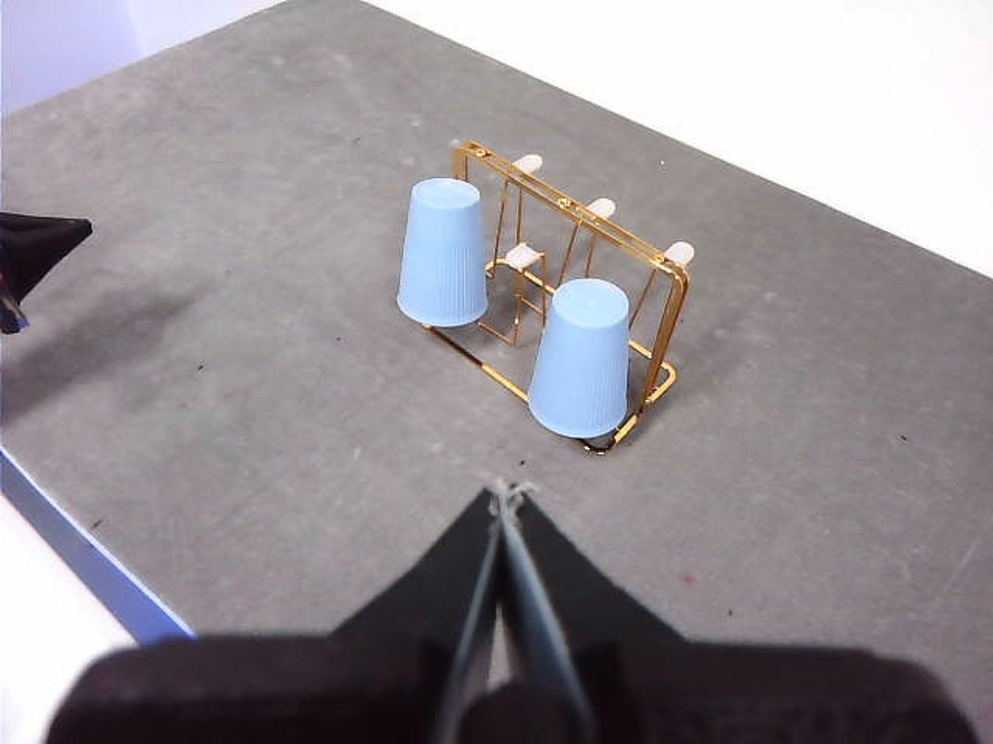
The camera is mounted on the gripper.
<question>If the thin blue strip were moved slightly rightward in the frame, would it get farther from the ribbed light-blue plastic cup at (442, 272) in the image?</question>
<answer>no</answer>
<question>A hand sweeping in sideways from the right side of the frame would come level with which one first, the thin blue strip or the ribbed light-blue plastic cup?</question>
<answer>the ribbed light-blue plastic cup</answer>
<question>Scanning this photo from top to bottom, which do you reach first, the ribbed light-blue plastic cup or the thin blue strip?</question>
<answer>the ribbed light-blue plastic cup</answer>
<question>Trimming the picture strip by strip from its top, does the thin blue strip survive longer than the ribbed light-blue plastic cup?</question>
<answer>yes</answer>
